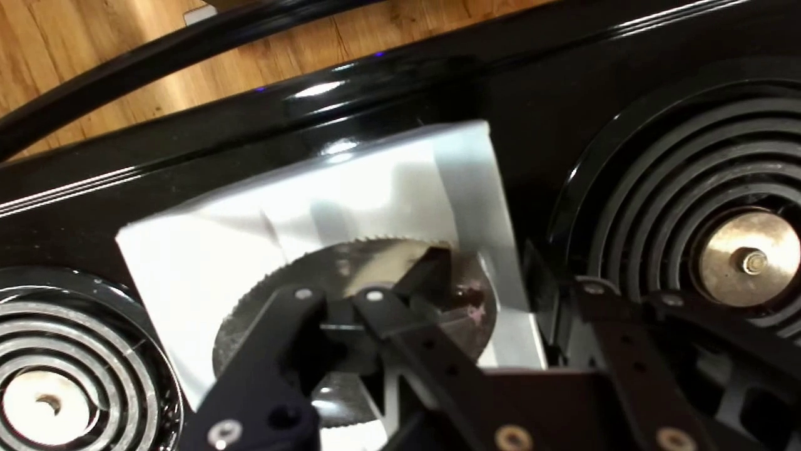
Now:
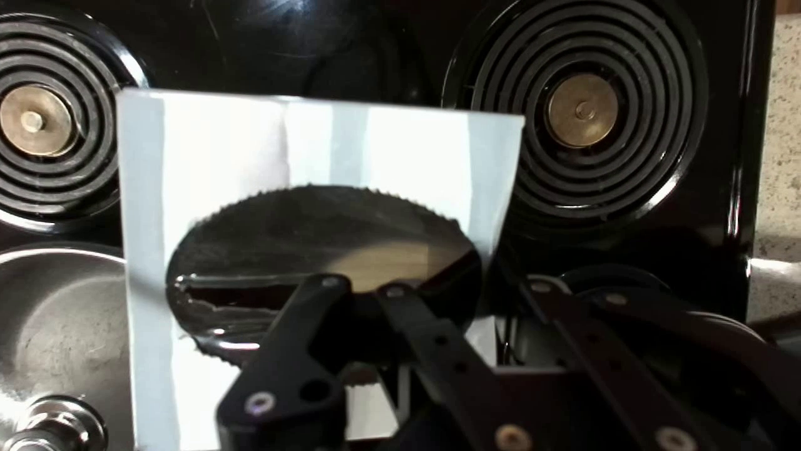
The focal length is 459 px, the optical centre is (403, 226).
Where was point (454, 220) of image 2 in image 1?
moved
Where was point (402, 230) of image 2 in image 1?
moved
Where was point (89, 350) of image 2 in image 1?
out of view
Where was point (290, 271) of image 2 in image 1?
out of view
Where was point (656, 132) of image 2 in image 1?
out of view
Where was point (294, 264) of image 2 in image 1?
out of view
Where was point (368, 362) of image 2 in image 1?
on the gripper
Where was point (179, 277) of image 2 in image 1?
out of view
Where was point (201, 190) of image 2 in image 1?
out of view
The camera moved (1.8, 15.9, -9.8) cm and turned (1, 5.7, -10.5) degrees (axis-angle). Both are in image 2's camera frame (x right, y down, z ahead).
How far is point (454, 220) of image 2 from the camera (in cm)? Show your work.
Same point in image 1: it moved, so can't triangulate
Depth ≈ 15.1 cm
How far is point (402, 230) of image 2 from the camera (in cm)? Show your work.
Same point in image 1: it moved, so can't triangulate
Depth ≈ 15.0 cm
